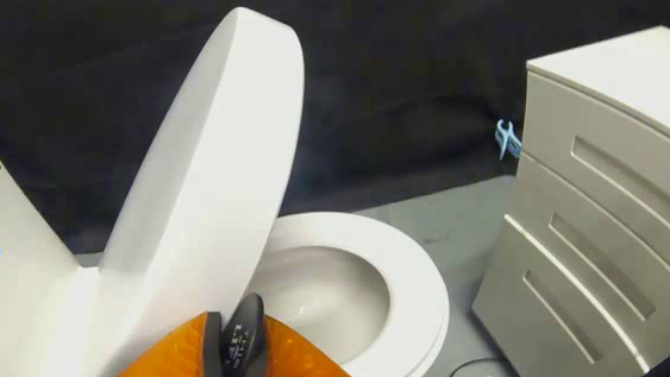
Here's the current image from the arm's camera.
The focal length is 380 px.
If I'm looking through this camera, how far away is the bowl at column 408, row 299? In cm, please. Roughly is fine. Number only.
41
Depth-wise, which is further back, the point at column 294, row 207 or the point at column 503, row 315?
point at column 294, row 207
For the point at column 308, row 107 and the point at column 37, row 231, how much farther from the camera is the first? In cm, please. Roughly is fine. Number only.
65
When you look at this photo, can you tell me which of the two, the point at column 480, row 138 or the point at column 69, row 276, is positioned farther away from the camera that took it?
point at column 480, row 138
From the camera, how far is the point at column 35, row 189? In cm, please. Roughly is fine. Number only.
99
So how far is the bowl at column 408, row 299 from the point at column 503, row 315? In cm, please. Roughly is fine. Number only.
39
Tell me how far it is between the point at column 308, row 107 and the point at column 35, row 189. In cm, please. Roughly is fine. Number only.
96
